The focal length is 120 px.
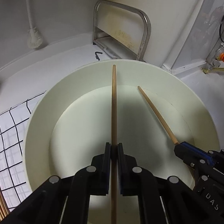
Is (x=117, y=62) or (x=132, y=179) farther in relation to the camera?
(x=117, y=62)

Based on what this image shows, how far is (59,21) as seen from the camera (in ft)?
0.81

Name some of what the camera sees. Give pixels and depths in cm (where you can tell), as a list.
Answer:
- bent stainless steel rack (146, 25): 16.6 cm
- long brown wooden chopstick (113, 106): 15.1 cm
- white bench (16, 63)
- white long-handled brush (34, 38): 22.8 cm
- large round cream-white plastic basin (39, 122): 14.1 cm

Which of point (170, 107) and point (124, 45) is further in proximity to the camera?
point (124, 45)

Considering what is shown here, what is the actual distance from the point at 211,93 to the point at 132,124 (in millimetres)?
367

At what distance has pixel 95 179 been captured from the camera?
0.230 feet

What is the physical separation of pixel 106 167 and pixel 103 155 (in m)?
0.02

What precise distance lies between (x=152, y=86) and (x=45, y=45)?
1.064 feet

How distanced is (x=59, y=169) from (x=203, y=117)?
0.844ft

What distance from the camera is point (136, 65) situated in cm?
20.5

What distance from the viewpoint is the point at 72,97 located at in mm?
200

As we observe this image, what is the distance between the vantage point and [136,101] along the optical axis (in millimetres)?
224

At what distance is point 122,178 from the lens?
2.76 inches

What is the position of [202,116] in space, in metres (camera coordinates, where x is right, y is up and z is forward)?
(0.167, -0.007, 0.174)

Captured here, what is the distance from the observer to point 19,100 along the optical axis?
0.23 metres

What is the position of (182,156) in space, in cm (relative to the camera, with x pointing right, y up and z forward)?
(9.1, -5.7, 12.8)

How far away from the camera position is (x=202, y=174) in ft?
0.28

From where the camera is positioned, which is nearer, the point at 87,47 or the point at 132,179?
the point at 132,179
